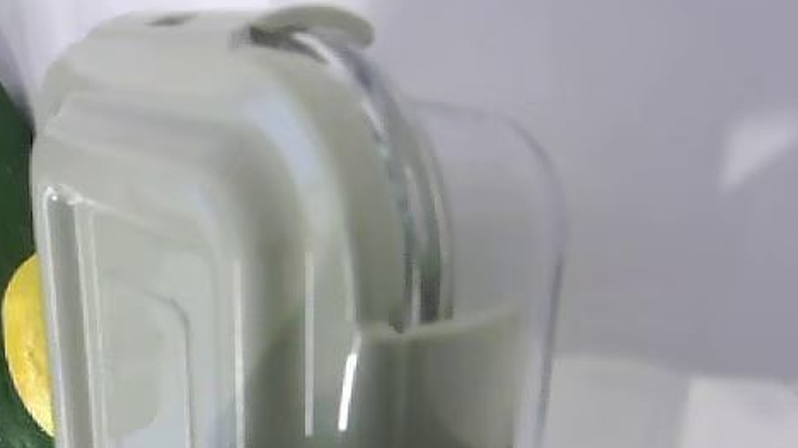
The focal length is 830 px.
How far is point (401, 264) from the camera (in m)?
0.092
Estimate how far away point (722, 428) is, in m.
0.131
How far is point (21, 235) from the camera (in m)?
0.310
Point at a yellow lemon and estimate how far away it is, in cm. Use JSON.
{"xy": [23, 305], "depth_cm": 25.2}
